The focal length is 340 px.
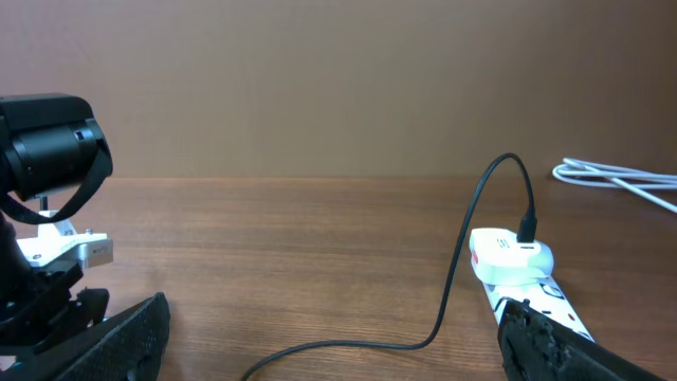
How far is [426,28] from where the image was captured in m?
0.53

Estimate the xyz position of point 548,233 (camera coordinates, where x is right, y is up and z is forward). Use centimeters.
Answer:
(28.4, -5.8, 45.2)

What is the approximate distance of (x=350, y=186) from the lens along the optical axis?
60.5 centimetres

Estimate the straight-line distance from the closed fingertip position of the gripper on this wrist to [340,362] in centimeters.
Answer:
22.6

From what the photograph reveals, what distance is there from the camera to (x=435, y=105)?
57.9cm

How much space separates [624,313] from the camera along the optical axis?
0.33 meters

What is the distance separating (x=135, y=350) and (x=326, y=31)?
0.55m

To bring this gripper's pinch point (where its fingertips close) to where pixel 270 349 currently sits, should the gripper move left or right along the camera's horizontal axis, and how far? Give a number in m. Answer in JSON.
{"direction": "left", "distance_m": 0.058}

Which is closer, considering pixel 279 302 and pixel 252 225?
pixel 279 302

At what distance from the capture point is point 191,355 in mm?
304

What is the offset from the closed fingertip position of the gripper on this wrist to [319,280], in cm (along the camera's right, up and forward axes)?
(-1.7, -6.8, 29.1)

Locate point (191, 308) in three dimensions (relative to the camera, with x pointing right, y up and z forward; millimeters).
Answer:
(-149, -123, 355)

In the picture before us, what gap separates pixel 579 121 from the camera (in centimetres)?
57.0

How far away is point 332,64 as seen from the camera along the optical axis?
0.56 metres

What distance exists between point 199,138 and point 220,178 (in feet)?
0.28

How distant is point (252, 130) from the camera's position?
0.62m

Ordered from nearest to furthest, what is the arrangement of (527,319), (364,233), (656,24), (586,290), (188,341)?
(527,319) → (188,341) → (586,290) → (364,233) → (656,24)

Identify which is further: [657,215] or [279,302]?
[657,215]

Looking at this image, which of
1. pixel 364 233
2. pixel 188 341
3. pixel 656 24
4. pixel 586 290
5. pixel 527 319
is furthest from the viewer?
pixel 656 24

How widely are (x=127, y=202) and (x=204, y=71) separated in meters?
0.26

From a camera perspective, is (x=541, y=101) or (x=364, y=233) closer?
(x=364, y=233)

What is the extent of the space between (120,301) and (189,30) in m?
0.43

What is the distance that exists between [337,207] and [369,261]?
0.469ft

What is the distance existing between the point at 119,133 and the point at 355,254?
0.53 meters

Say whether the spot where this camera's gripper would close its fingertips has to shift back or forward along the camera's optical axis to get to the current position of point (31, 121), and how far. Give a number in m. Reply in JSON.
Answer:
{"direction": "forward", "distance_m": 0.123}

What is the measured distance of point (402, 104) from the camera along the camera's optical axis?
582mm

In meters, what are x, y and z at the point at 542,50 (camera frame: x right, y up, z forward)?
(0.322, 0.217, 0.528)
